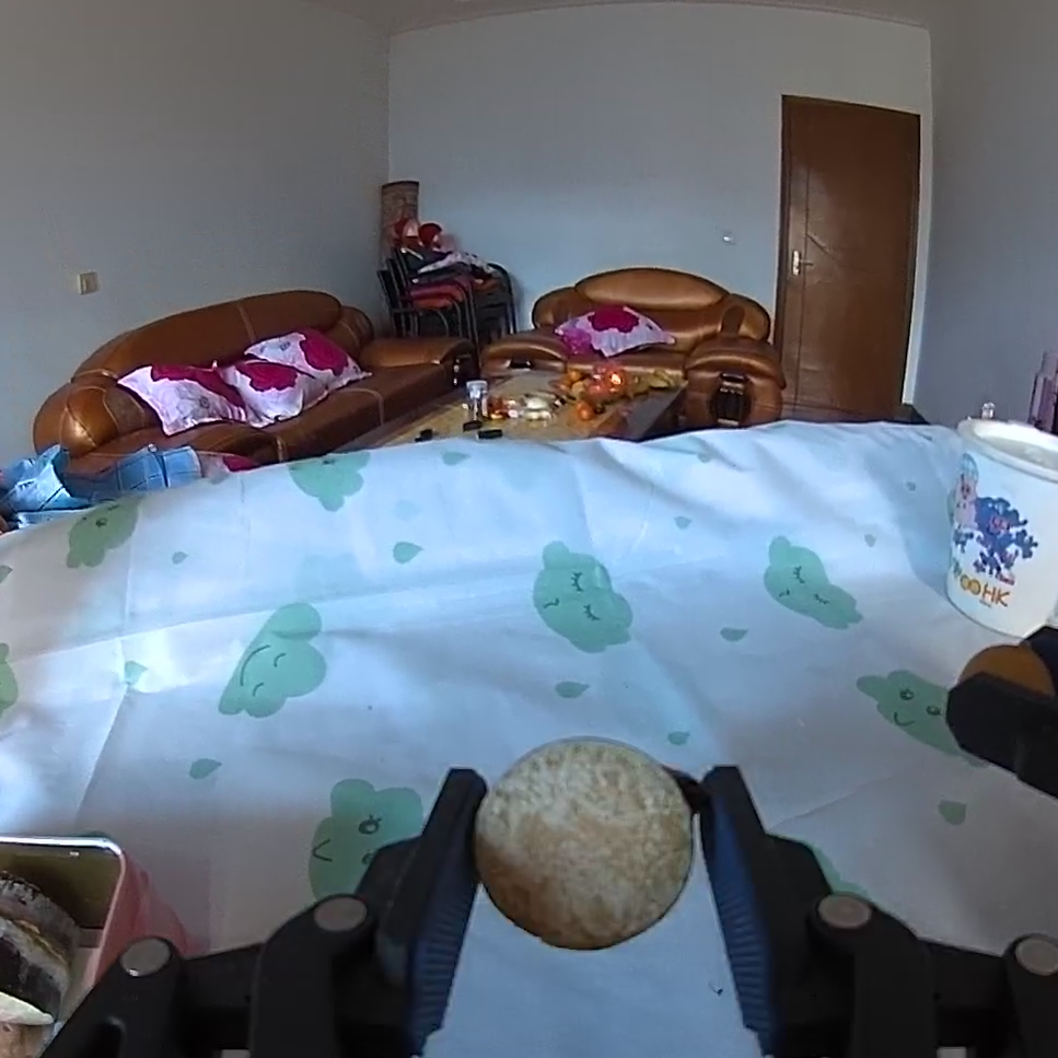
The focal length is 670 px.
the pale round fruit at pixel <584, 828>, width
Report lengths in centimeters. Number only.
3.4
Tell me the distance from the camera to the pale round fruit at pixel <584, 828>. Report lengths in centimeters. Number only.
9.8
